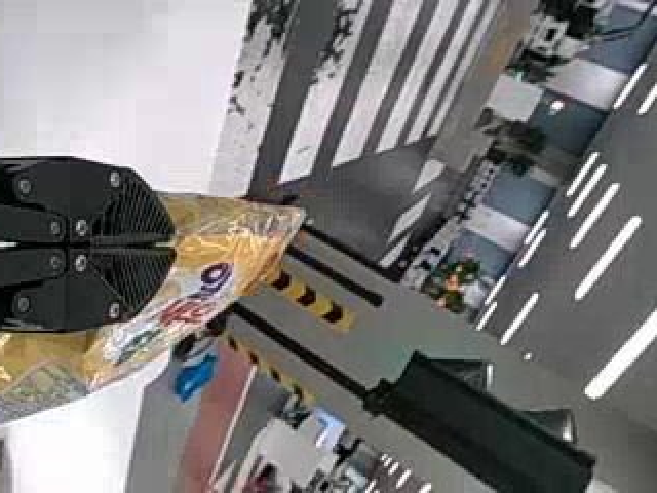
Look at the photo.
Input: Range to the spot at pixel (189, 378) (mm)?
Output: 2855 mm, roughly.
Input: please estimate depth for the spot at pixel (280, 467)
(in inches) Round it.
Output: 275 in.
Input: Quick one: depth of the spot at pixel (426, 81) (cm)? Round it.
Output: The depth is 433 cm.
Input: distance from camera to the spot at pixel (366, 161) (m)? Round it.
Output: The camera is 4.02 m from the spot at pixel (366, 161).
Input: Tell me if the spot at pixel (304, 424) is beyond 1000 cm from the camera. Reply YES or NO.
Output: NO
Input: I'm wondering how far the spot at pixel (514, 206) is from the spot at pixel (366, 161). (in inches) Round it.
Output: My estimate is 449 in.
